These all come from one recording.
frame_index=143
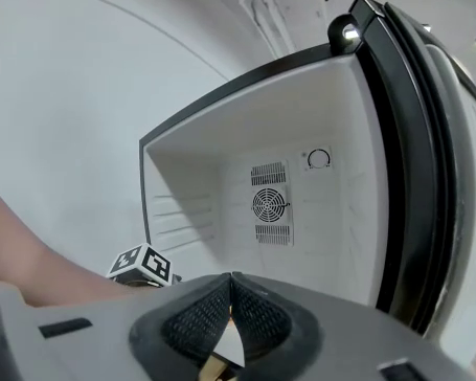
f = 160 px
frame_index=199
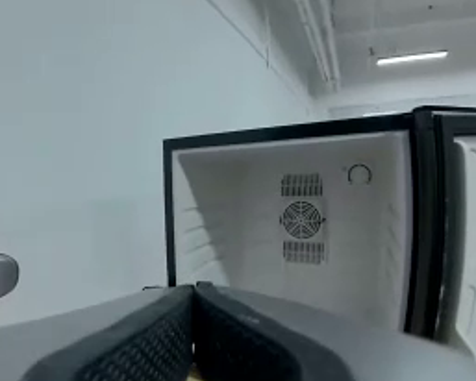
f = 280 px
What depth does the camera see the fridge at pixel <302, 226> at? 58.2 centimetres.
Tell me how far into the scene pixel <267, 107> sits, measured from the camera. 212.1 centimetres.
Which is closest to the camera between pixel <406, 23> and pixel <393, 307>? Pixel <393, 307>.
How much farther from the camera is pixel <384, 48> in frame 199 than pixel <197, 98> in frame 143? 299.7 centimetres.
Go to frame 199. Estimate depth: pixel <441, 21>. 321.0 centimetres.
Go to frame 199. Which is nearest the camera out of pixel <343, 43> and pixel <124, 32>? Pixel <124, 32>.
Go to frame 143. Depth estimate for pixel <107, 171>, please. 46.0 centimetres.
